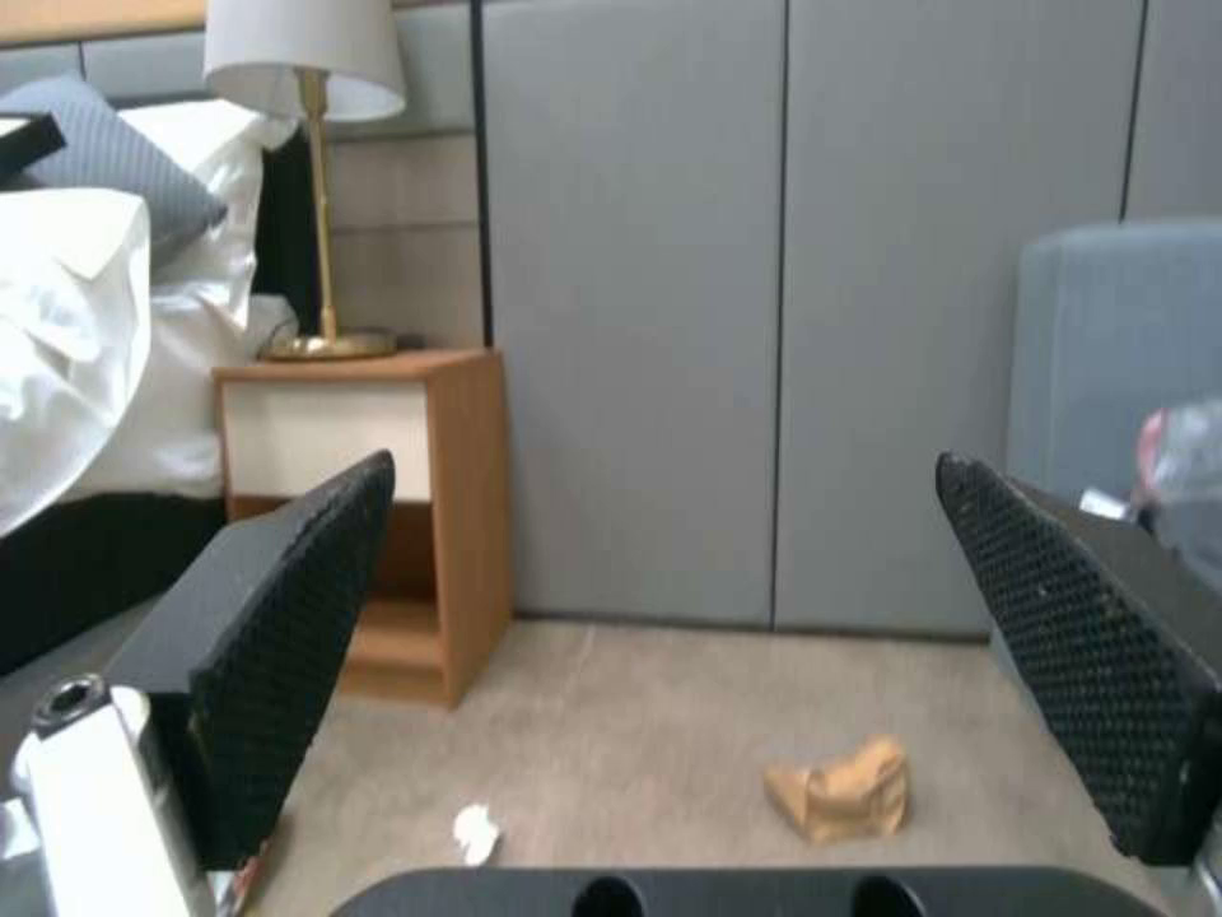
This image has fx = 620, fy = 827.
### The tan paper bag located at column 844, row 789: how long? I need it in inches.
7in

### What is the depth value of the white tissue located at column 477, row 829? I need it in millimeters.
767mm

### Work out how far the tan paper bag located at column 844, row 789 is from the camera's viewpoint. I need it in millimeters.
769mm

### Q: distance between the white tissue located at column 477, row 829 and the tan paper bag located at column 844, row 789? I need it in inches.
18in

